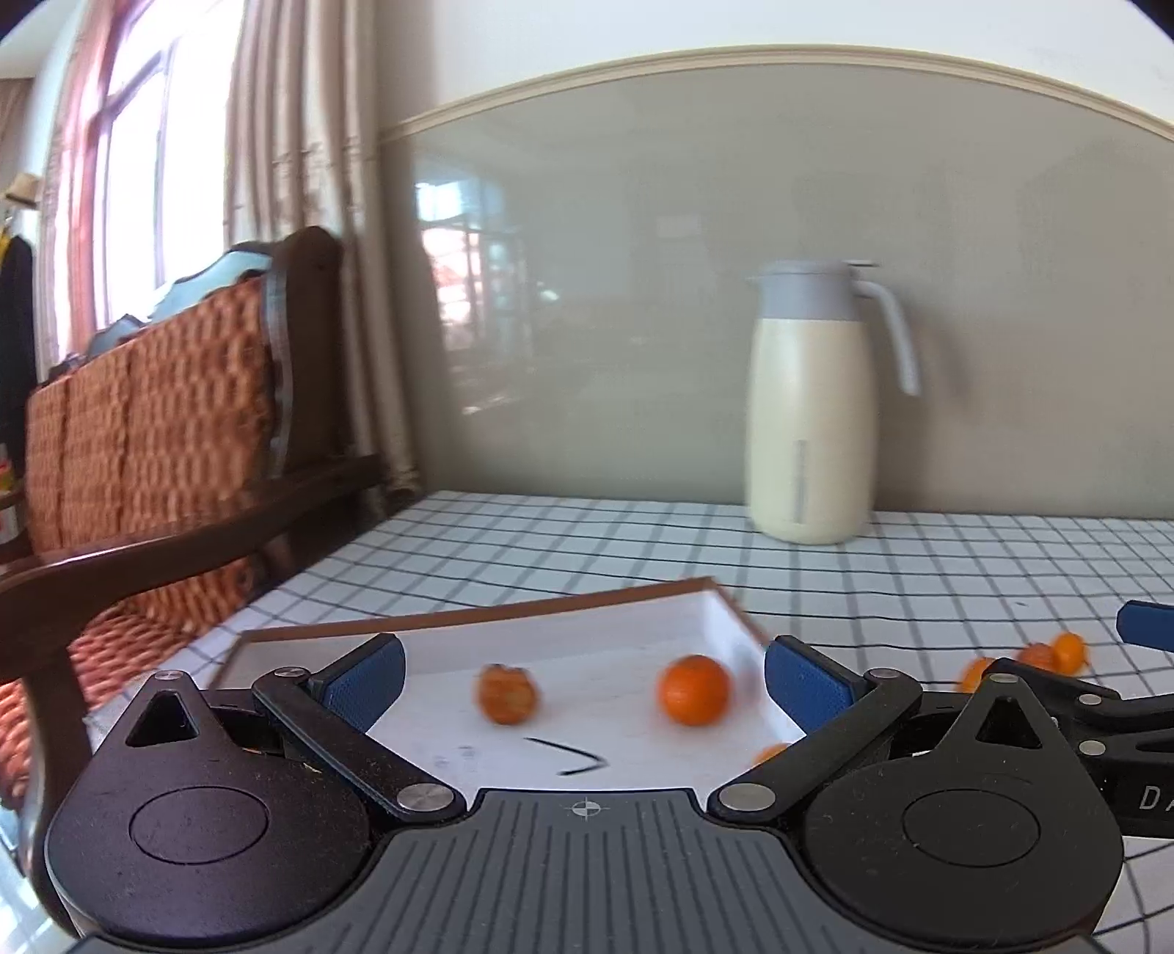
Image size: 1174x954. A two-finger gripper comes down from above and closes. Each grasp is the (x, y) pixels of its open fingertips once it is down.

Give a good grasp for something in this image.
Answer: [[459, 706], [567, 715]]

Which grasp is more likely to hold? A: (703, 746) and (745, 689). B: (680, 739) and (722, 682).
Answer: B

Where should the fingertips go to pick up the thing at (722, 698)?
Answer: [[632, 685], [760, 729]]

